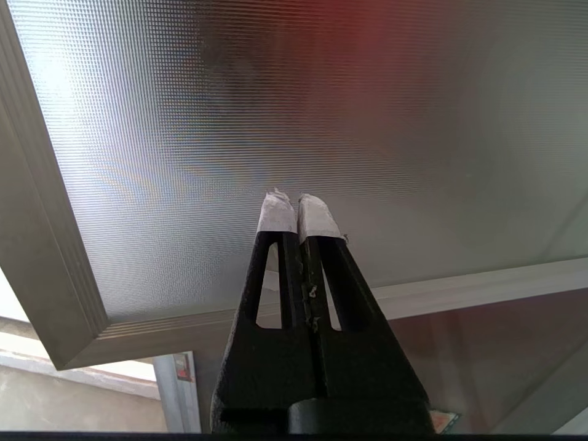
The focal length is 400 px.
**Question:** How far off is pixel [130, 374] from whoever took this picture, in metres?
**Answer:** 1.055 m.

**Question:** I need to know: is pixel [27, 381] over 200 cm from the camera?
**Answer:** No.

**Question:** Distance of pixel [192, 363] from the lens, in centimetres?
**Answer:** 60.5 cm.

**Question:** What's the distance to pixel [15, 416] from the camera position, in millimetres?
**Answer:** 1017 mm.

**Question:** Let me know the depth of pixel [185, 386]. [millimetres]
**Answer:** 653 mm.

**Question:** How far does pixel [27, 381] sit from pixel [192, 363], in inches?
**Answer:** 32.6 in.

